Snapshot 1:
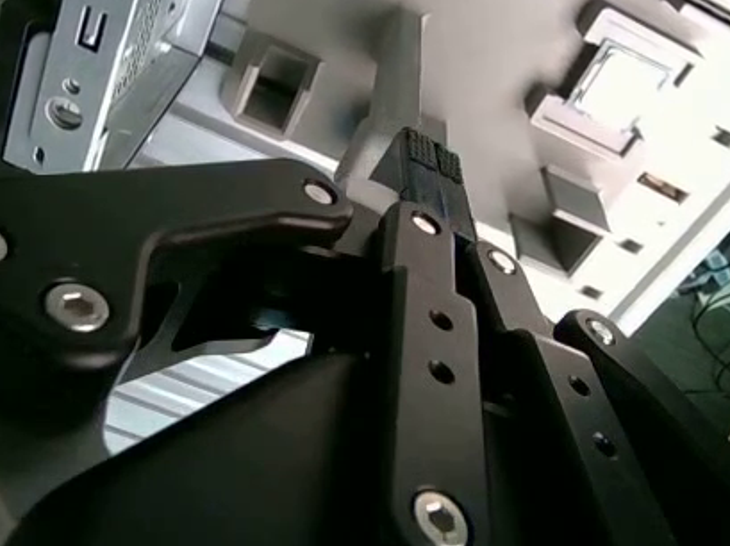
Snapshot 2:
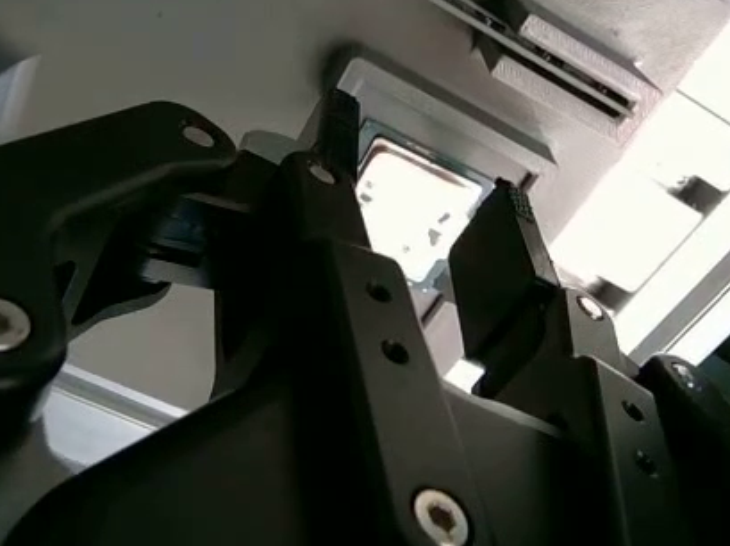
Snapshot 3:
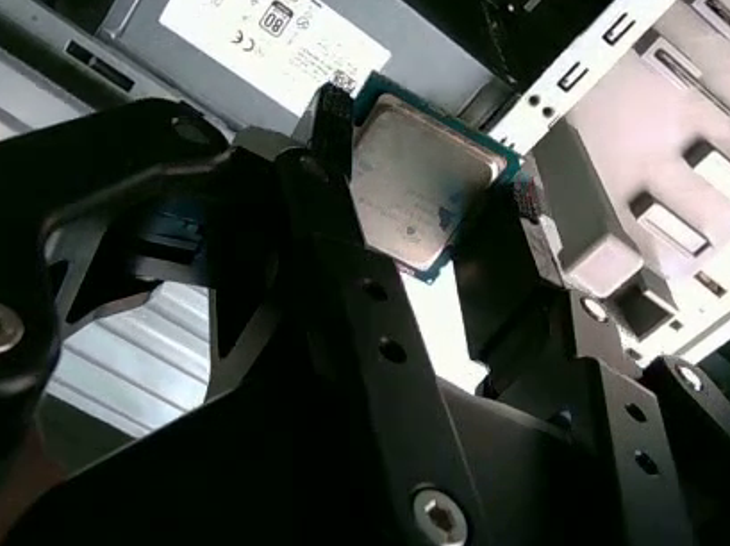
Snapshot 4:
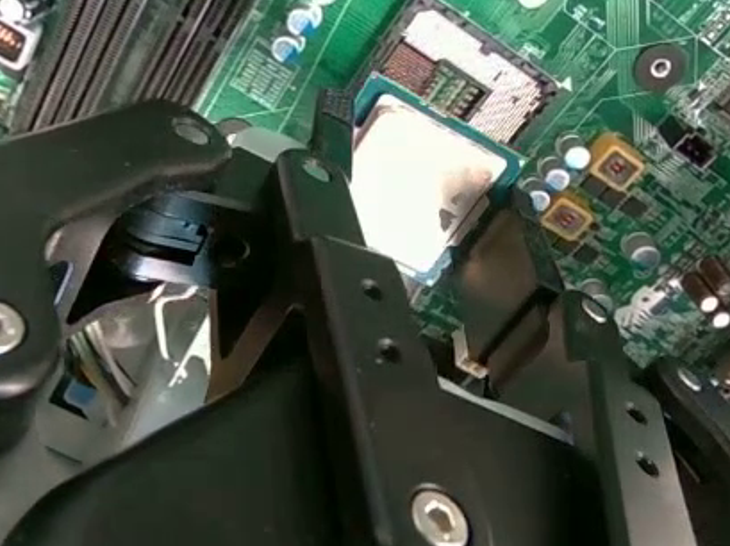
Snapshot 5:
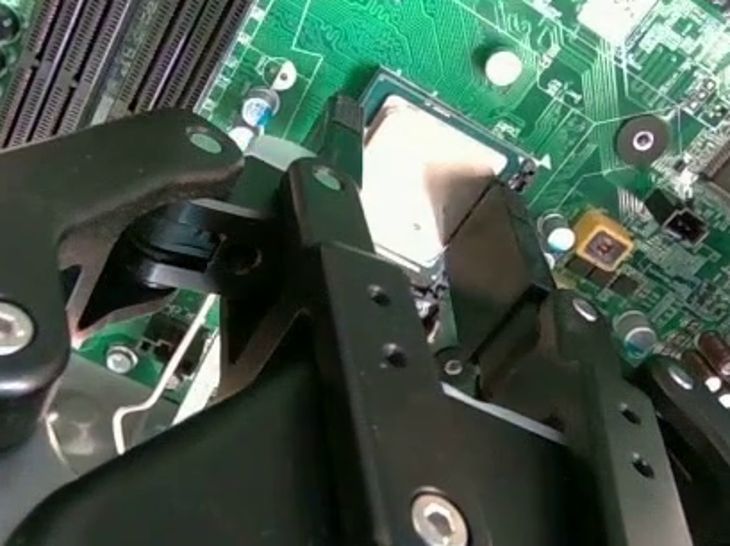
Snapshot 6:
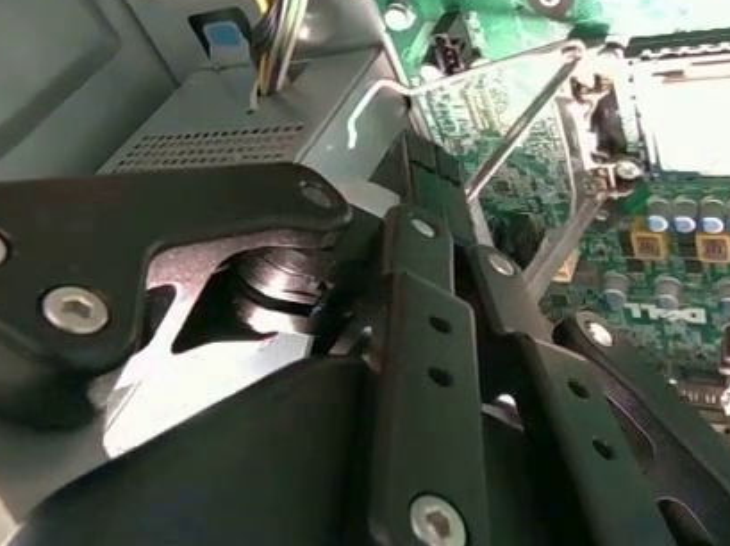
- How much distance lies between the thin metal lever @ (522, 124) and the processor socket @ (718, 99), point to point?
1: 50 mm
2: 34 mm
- 1
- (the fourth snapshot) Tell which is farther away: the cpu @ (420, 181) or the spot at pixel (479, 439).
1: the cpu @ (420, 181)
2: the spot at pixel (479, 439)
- 1
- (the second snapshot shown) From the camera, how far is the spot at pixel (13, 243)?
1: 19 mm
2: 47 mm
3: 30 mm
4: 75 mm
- 4
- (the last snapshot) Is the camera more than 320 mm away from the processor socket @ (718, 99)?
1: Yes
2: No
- 2
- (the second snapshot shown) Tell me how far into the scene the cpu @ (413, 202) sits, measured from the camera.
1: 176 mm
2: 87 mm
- 1
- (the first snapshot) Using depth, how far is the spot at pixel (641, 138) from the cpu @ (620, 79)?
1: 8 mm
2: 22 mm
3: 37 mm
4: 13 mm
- 3
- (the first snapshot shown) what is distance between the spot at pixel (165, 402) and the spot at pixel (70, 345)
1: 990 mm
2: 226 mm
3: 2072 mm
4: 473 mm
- 4
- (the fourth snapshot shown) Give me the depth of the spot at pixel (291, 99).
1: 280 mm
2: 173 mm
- 2
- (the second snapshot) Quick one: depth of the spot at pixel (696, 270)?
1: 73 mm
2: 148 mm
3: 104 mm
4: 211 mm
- 4
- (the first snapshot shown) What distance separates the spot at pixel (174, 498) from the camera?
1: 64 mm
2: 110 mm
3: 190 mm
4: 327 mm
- 1
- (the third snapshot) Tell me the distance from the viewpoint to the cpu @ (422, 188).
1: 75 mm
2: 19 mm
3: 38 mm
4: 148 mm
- 4
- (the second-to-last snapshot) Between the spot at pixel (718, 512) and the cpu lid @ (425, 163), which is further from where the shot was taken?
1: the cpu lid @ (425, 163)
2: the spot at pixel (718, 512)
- 1
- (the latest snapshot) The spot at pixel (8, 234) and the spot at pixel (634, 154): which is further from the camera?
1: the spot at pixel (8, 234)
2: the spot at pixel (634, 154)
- 2
